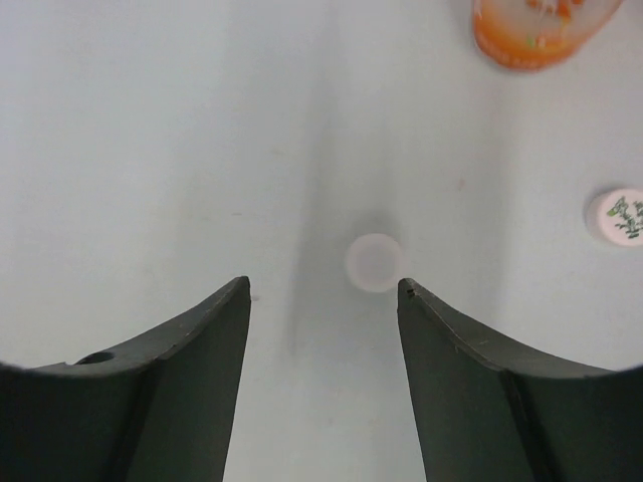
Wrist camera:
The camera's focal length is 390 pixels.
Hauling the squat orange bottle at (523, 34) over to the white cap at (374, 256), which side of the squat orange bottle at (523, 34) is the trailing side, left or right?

right

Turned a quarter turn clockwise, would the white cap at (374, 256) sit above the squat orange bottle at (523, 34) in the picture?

yes

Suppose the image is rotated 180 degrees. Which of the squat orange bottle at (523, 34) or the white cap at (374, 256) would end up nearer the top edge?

the white cap

